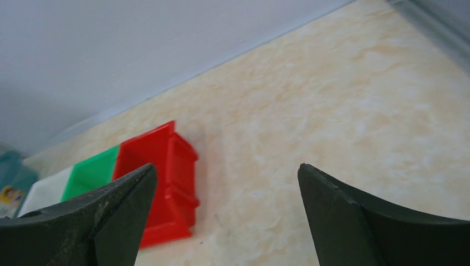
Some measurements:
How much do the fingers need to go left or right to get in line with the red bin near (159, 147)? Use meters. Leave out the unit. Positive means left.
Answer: 0.134
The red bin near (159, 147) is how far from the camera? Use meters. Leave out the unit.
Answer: 0.437
